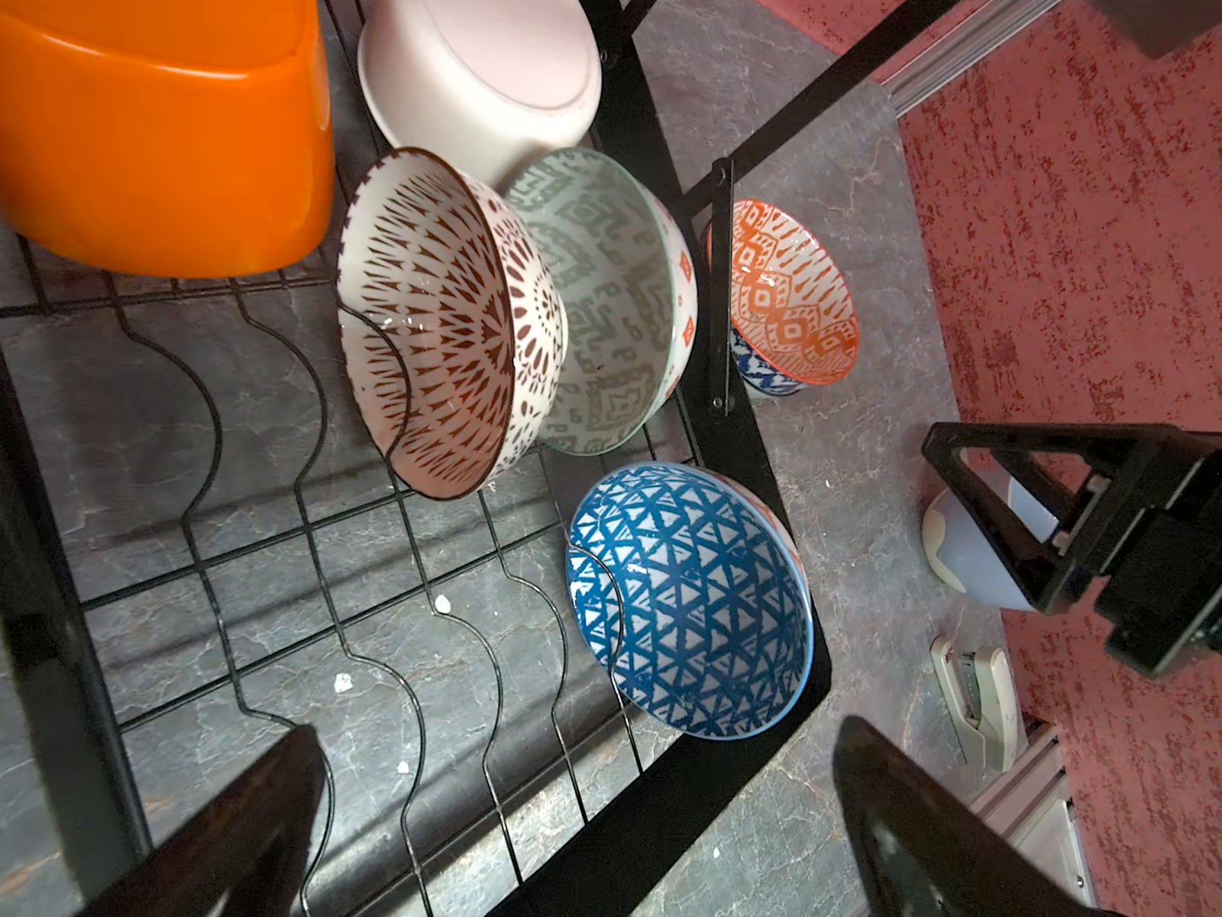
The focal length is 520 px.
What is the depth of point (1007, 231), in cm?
58.5
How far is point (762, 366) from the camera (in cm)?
28.0
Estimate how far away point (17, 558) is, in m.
0.118
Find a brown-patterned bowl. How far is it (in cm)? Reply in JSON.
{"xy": [454, 329], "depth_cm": 23.4}
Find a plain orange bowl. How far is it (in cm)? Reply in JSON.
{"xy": [134, 119], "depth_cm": 13.2}
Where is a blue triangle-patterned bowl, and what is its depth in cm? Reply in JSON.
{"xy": [688, 555], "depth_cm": 24.4}
